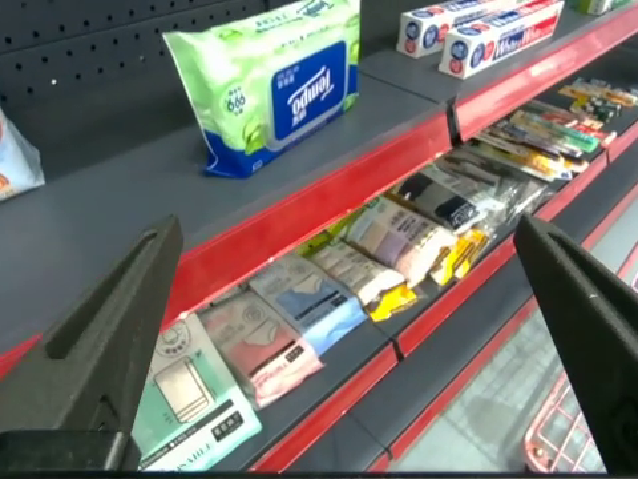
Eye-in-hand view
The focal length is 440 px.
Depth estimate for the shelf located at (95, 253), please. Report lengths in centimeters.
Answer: 29.5
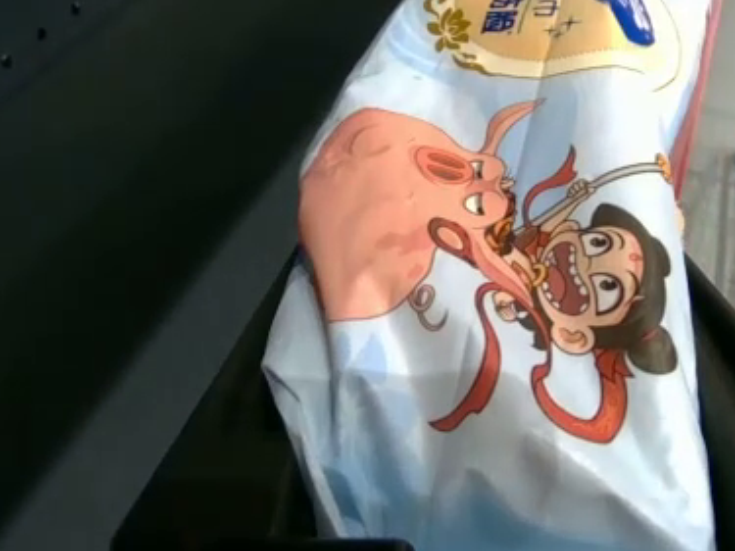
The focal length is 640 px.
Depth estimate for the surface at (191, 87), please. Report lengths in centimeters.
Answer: 34.5
